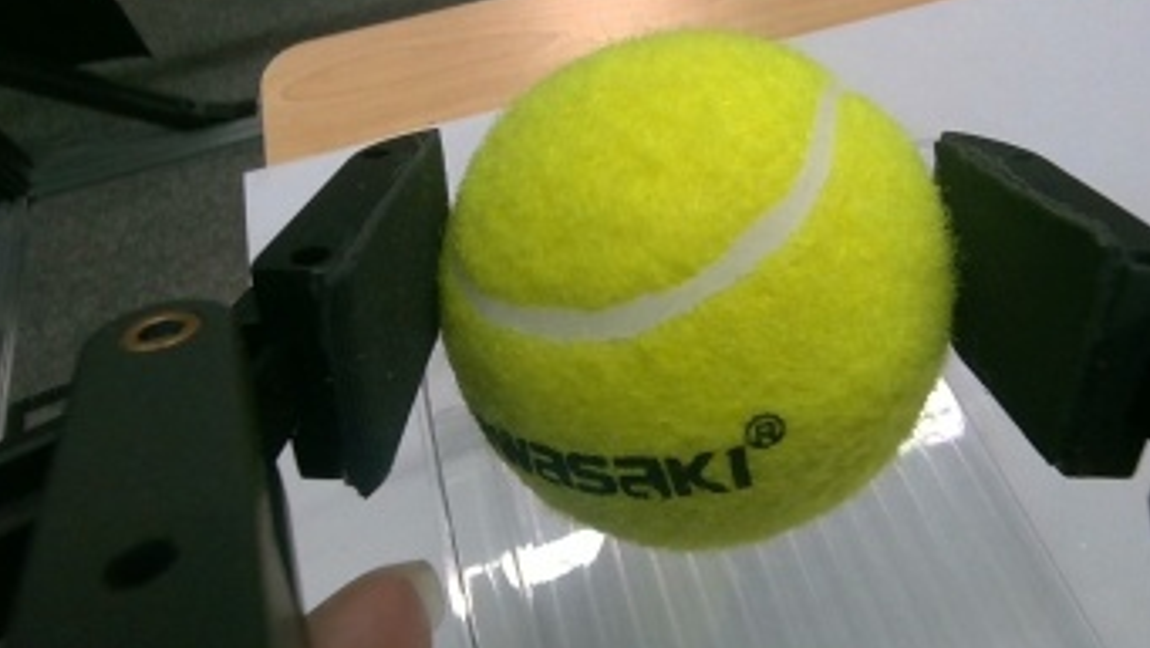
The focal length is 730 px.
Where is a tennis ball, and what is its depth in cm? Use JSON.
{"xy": [696, 271], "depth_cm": 6.4}
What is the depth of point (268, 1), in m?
1.422
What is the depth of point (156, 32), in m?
1.377
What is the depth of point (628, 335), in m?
0.066
